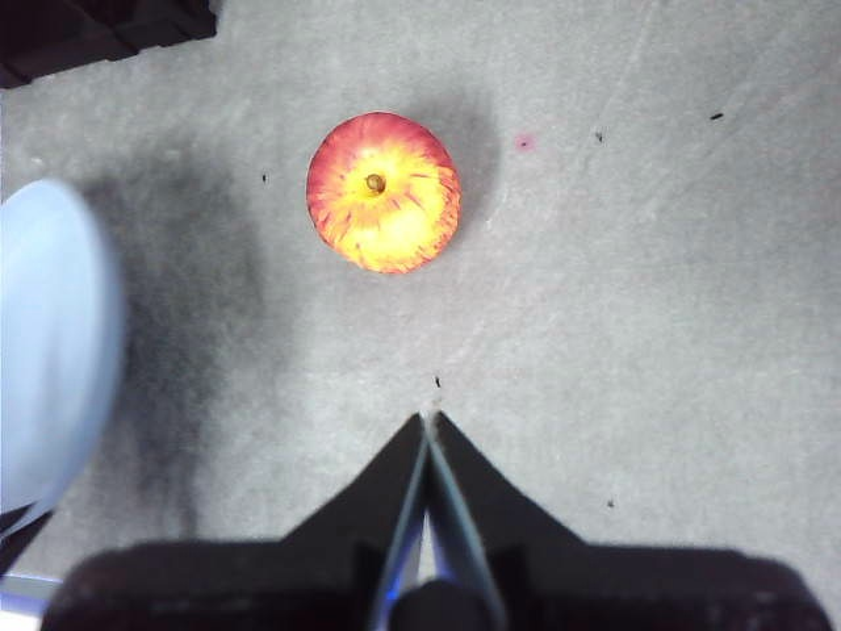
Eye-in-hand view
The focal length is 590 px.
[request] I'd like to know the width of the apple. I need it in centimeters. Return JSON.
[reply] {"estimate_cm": 7.3}
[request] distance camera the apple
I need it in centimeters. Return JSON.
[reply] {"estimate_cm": 26.8}
